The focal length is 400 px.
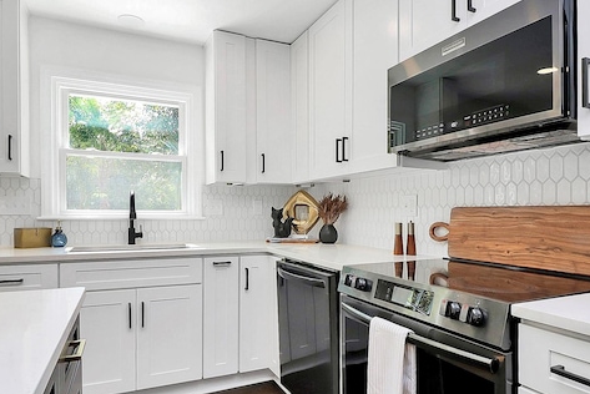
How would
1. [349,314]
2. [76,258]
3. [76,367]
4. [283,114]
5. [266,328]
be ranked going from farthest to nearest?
[283,114] > [266,328] > [76,258] > [349,314] > [76,367]

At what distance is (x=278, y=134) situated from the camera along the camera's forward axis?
10.4ft

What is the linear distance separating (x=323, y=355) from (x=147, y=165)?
2.03 metres

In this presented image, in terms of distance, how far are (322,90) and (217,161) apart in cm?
90

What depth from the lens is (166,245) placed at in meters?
2.91

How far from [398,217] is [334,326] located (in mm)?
897

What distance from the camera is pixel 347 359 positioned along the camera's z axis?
1.75 m

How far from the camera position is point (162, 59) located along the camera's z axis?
315 cm

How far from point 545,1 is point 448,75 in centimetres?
41

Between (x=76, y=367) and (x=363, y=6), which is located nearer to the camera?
(x=76, y=367)

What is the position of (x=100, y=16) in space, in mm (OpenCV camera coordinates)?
(-1328, -1223, 2778)

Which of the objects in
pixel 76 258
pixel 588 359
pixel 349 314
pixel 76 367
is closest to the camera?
pixel 588 359

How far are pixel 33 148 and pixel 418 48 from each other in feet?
8.26

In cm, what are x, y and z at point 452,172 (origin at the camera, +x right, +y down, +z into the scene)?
(82, -12, 215)

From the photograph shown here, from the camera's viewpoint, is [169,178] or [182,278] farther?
[169,178]

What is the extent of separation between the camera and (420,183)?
235cm

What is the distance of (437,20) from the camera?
1.79 metres

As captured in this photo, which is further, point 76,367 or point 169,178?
point 169,178

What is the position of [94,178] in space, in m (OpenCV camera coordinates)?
(-1.49, -0.13, 2.96)

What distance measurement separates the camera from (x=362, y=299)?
164cm

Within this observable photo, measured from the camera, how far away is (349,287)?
1728mm

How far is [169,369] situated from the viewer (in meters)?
2.42

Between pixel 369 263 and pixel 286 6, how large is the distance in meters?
1.80
